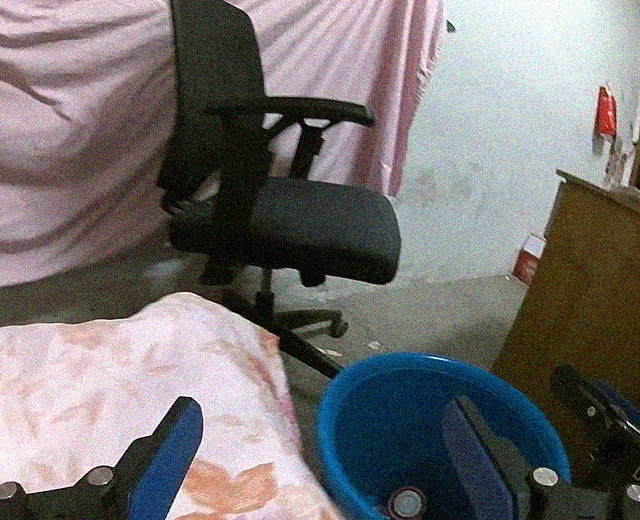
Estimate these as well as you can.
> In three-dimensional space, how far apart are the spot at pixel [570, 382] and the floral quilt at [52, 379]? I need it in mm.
346 mm
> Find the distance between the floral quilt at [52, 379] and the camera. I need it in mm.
202 mm
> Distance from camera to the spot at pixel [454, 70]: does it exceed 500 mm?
yes
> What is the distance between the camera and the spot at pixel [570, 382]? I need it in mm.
162 mm
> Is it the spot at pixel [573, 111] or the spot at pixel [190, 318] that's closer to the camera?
the spot at pixel [190, 318]
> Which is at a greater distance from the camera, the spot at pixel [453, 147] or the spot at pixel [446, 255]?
the spot at pixel [446, 255]
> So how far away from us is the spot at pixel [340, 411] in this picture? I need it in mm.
324 mm
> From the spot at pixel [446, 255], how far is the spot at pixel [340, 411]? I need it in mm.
1480 mm
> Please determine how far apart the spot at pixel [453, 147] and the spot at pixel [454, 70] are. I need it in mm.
335 mm
